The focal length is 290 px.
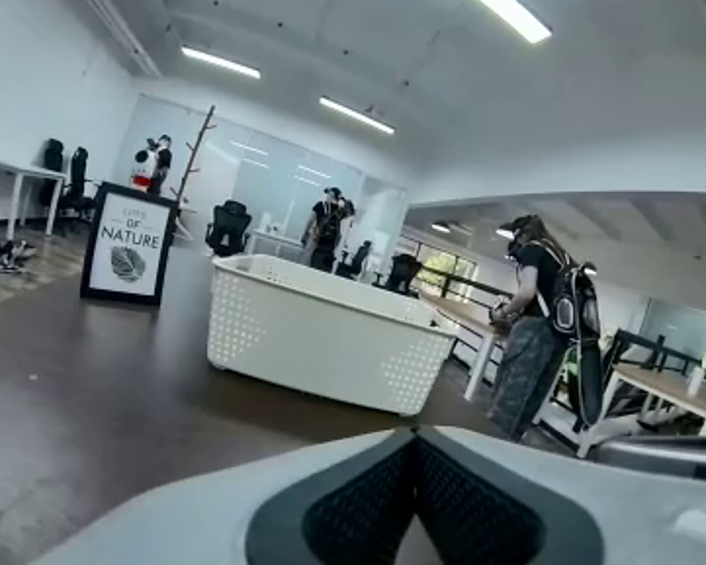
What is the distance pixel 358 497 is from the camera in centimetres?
7.3

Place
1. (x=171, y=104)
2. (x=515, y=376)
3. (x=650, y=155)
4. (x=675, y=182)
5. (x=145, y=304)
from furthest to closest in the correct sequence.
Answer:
1. (x=171, y=104)
2. (x=650, y=155)
3. (x=675, y=182)
4. (x=515, y=376)
5. (x=145, y=304)

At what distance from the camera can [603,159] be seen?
209.2cm

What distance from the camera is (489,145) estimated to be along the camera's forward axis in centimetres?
377.2

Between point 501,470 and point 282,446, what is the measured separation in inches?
11.09

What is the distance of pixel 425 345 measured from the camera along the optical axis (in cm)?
38.8

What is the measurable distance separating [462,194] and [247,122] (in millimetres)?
3741

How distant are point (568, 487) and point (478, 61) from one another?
13.894 ft

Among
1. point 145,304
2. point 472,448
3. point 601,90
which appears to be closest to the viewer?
point 472,448

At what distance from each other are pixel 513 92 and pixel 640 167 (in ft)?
6.936

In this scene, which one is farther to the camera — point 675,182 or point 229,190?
point 229,190

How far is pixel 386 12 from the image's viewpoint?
275.8 cm

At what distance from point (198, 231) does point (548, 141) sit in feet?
16.806

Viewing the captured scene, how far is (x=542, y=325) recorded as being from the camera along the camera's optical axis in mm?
1237

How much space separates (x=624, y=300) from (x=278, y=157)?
601.8 cm

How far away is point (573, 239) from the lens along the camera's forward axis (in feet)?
13.218

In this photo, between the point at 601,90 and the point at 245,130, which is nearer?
the point at 601,90

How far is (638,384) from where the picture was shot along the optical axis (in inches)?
51.87

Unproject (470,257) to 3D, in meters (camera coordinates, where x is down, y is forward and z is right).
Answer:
(-0.461, 4.936, 2.058)

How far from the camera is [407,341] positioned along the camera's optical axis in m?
0.388

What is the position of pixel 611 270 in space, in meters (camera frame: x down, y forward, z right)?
(-0.189, 3.442, 3.891)

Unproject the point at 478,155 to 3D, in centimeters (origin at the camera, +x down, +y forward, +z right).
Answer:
(-195.0, 397.7, 182.1)

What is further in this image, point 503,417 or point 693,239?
point 693,239
